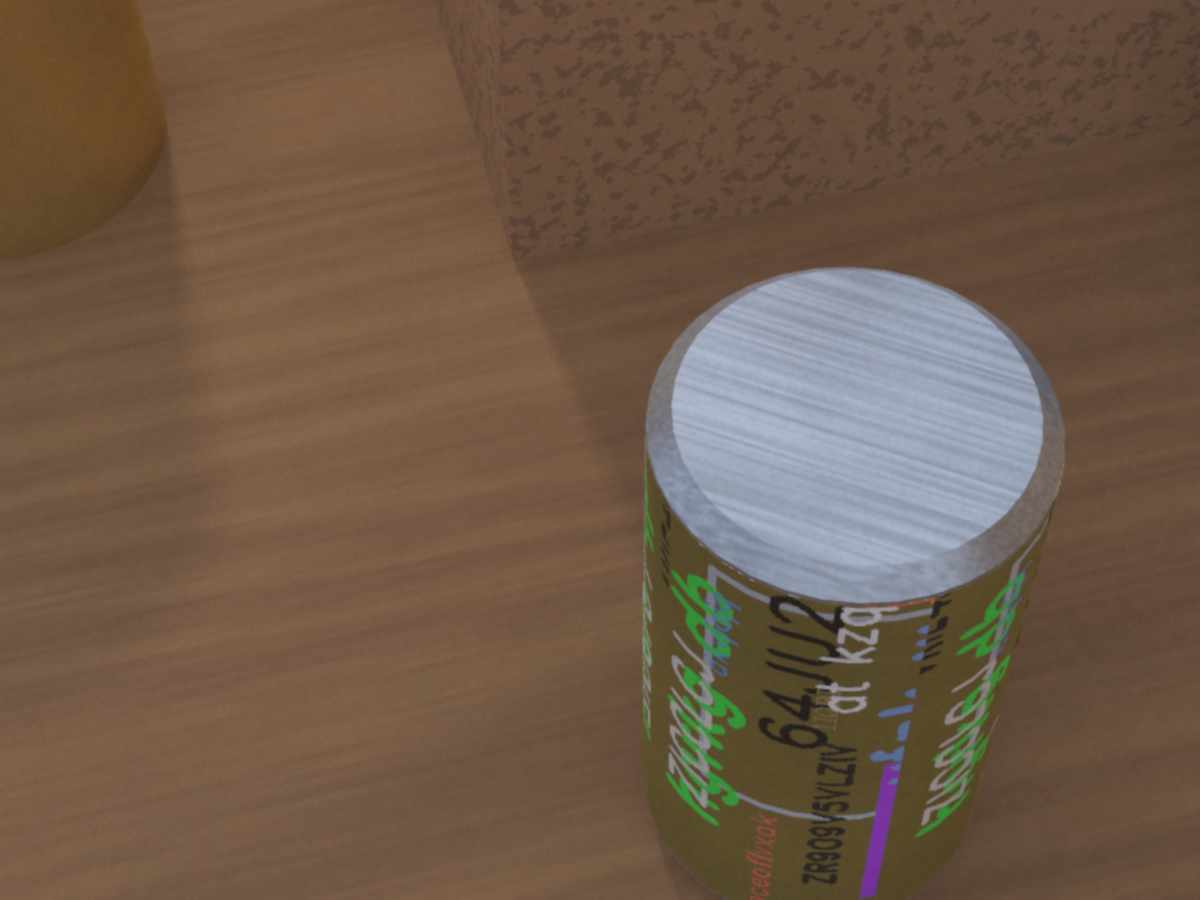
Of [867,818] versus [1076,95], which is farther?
[1076,95]

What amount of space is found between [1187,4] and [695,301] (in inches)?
5.20

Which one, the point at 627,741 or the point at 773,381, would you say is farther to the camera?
the point at 627,741

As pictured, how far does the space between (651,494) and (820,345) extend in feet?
0.12

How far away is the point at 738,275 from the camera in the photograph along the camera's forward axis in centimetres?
53.3

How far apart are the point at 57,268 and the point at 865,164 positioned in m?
0.19

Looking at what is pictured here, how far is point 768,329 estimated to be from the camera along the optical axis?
14.45 inches

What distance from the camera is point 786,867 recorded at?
16.34 inches

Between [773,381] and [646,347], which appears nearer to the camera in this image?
[773,381]

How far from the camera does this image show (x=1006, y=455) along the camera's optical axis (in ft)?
1.15

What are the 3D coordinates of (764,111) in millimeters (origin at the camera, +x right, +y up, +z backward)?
(37, 77, -518)

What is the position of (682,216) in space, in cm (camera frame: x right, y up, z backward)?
(2.0, 5.5, -54.0)

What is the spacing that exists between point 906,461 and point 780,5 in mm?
172

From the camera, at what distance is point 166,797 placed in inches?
17.91

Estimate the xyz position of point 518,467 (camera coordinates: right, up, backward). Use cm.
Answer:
(-1.8, -0.4, -50.2)

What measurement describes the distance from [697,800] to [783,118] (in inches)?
7.01

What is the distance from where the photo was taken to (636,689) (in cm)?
46.8

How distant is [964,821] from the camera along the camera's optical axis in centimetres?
43.1

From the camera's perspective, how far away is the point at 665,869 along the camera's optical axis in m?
0.44

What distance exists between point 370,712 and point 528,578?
1.78 inches

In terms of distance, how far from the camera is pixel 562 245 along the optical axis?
0.54m

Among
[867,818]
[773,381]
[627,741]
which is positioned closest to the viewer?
[773,381]

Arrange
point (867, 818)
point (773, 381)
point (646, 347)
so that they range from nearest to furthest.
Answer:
point (773, 381)
point (867, 818)
point (646, 347)
